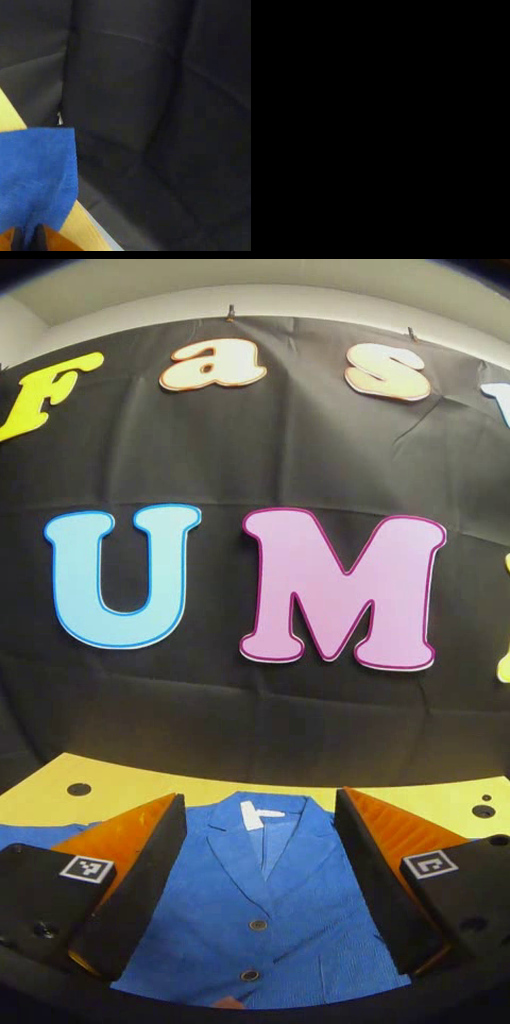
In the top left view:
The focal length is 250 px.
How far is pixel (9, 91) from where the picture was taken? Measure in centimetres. ~55.5 centimetres
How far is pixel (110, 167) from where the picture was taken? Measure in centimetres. ~78.4 centimetres
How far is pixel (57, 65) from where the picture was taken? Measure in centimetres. ~62.2 centimetres
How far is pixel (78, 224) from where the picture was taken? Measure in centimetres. ~14.3 centimetres
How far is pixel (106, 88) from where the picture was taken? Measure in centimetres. ~63.1 centimetres
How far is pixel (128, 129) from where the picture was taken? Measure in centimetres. ~69.1 centimetres
